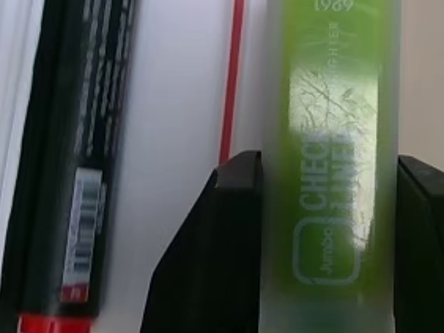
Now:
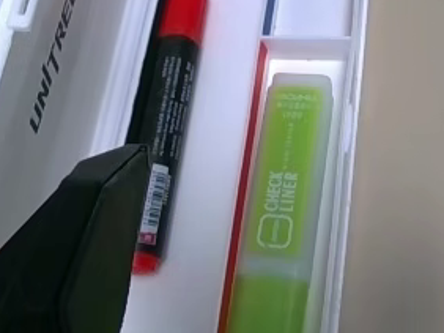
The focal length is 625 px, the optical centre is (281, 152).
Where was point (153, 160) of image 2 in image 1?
[77, 162]
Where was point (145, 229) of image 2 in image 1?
[71, 280]
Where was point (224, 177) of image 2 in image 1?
[191, 181]
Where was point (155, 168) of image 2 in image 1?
[80, 175]
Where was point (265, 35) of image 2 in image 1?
out of view
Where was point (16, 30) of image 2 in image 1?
out of view
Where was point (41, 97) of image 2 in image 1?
out of view
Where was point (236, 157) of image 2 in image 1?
[209, 147]
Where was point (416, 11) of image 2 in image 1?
out of view
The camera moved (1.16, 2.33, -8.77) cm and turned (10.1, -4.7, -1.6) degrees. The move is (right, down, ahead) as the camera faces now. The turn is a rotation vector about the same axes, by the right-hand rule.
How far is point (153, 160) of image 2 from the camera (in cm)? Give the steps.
Same point in image 1: (77, 162)
Lens distortion: small
Without the rotation = (77, 162) rotated by (-10.1, 4.7, 1.6) degrees = (128, 267)
Shift in y = 267 - 160 = 107 px
Pixels from centre = 267 - 152 = 115 px
Depth = (focal length * move down - pixels from centre * move ahead) / shift = (625 * 2.33 - 115 * (-8.77)) / 107 = (1456.25 - (-1008.55)) / 107 = 2464.8 / 107 = 23.0 cm
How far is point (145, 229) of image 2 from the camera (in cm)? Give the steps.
Same point in image 1: (71, 280)
Lens distortion: small
Without the rotation = (71, 280) rotated by (-10.1, 4.7, 1.6) degrees = (112, 390)
Shift in y = 390 - 229 = 161 px
Pixels from centre = 390 - 152 = 238 px
Depth = (focal length * move down - pixels from centre * move ahead) / shift = (625 * 2.33 - 238 * (-8.77)) / 161 = (1456.25 - (-2087.26)) / 161 = 3543.51 / 161 = 22.0 cm
